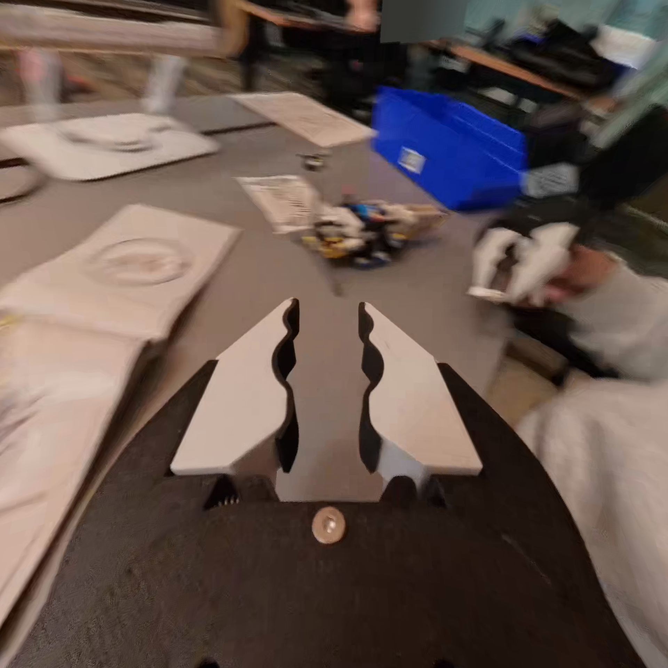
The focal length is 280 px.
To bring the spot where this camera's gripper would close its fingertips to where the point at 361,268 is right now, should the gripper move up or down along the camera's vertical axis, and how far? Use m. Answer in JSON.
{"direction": "up", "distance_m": 0.068}

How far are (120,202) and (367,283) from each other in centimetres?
31.1

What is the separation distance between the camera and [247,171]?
1.463ft

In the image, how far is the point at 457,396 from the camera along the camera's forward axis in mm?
82

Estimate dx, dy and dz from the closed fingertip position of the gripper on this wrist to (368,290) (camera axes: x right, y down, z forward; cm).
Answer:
(4.1, -3.7, 17.8)

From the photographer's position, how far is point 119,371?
18.6 centimetres

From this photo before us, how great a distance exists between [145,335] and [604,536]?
368mm

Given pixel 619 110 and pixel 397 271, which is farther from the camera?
pixel 619 110

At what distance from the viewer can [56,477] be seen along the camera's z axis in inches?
6.26

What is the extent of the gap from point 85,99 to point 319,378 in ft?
10.06

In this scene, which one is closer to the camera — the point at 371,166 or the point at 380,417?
the point at 380,417

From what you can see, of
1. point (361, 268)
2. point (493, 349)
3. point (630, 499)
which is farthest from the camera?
point (361, 268)

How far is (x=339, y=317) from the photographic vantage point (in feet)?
0.97

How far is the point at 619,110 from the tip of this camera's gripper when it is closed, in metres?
2.15

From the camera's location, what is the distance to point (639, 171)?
1.84m

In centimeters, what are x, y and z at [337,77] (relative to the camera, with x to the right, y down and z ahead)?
(2.6, -181.9, 198.9)

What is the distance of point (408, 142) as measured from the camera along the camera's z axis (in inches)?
21.01

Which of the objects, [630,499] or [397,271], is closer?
[630,499]

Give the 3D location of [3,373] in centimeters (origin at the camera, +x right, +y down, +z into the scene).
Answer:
(-20.5, 2.4, 17.4)

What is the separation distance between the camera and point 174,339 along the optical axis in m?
0.24

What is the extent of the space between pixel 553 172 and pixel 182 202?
1.369 feet

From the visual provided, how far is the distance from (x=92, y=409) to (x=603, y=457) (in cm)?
37.7

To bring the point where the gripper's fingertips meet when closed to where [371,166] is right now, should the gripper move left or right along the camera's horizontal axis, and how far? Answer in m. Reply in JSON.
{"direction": "right", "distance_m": 0.075}

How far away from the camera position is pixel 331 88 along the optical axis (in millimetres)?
2043

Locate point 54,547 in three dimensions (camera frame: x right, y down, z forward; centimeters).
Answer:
(-15.0, 11.5, 15.0)

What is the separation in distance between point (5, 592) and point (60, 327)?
14.6cm

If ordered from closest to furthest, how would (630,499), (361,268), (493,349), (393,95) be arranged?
1. (630,499)
2. (493,349)
3. (361,268)
4. (393,95)
